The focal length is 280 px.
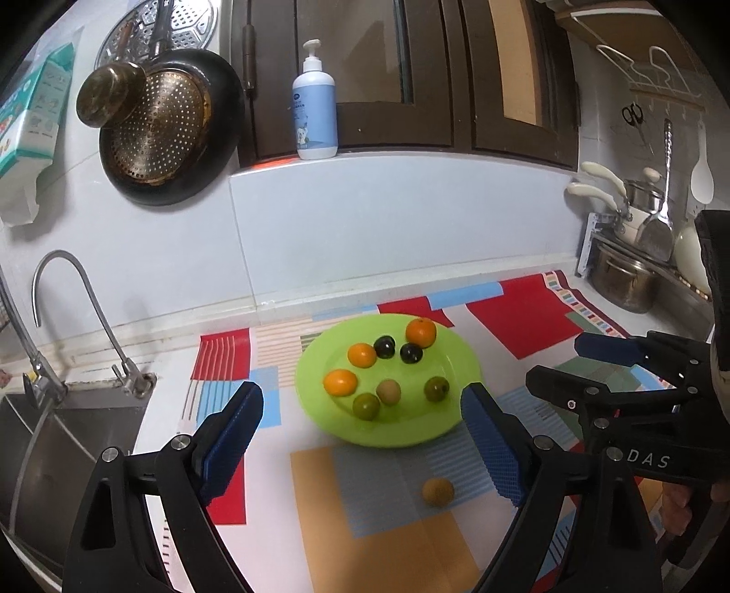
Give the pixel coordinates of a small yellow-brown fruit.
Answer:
(438, 491)

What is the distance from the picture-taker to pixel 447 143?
0.418m

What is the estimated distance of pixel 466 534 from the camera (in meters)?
0.164

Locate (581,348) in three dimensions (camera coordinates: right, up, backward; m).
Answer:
(0.163, -0.029, -0.160)

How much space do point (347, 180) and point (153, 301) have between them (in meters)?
0.362

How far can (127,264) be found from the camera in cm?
32.3

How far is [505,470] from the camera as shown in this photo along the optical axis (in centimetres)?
6.6

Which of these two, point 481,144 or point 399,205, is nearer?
point 399,205

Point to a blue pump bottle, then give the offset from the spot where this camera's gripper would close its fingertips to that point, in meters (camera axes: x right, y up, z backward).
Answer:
(314,114), offset (-0.063, 0.294, -0.173)

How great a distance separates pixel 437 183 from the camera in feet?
1.276

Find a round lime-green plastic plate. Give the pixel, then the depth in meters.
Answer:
(449, 427), 0.247 meters

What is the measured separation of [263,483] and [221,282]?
0.960ft

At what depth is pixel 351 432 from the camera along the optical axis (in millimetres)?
252

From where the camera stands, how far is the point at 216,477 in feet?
0.213

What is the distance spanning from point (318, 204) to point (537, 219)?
42.8 cm

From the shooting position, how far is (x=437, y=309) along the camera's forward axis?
448 millimetres

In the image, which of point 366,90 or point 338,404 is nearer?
point 338,404

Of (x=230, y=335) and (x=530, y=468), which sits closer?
(x=530, y=468)

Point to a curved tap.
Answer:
(92,294)

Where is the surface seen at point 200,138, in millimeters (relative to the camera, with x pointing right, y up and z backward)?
(-190, 201, -243)

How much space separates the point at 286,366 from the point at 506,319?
13.64 inches
